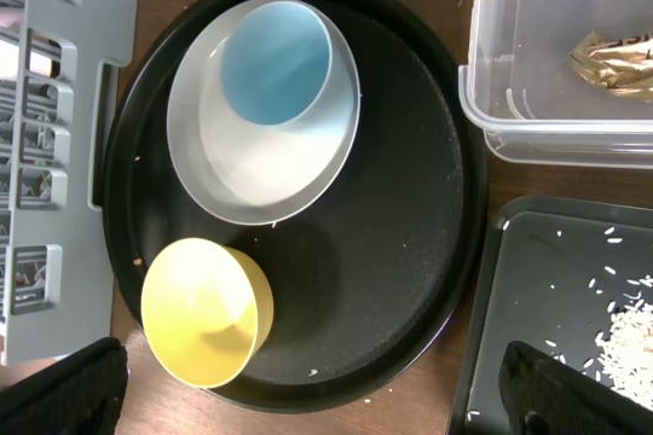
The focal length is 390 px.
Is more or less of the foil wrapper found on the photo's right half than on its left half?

more

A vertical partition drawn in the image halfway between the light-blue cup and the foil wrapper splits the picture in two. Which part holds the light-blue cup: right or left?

left

